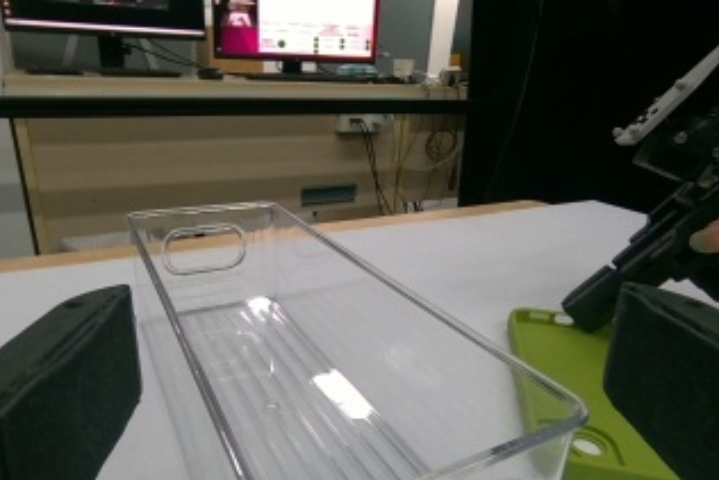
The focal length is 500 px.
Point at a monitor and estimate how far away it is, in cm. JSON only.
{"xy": [294, 32], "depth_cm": 177.1}
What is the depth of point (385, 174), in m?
1.737
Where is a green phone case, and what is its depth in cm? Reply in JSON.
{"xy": [615, 465], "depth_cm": 21.1}
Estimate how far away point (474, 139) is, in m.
1.508
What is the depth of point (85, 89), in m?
1.244
